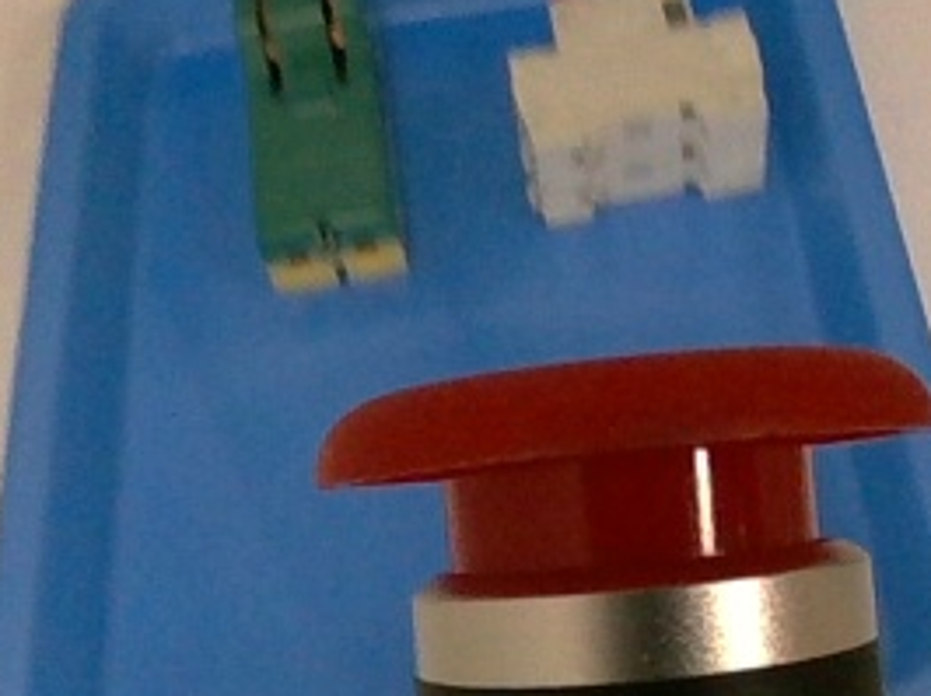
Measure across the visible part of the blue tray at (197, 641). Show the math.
True span ≈ 26.2 cm
Opposite edges: (15, 406), (913, 281)
Span in pixels = √((913 − 15)² + (406 − 281)²) = 907 px
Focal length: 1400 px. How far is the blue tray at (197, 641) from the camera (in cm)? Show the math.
Depth = focal length × true span ÷ span in pixels = 1400 × 26.2 ÷ 907 = 40.4 cm
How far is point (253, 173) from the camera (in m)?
0.445
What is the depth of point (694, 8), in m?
0.491
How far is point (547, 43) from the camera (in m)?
0.496
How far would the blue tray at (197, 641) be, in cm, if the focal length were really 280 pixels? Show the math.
Depth = focal length × true span ÷ span in pixels = 280 × 26.2 ÷ 907 = 8.1 cm
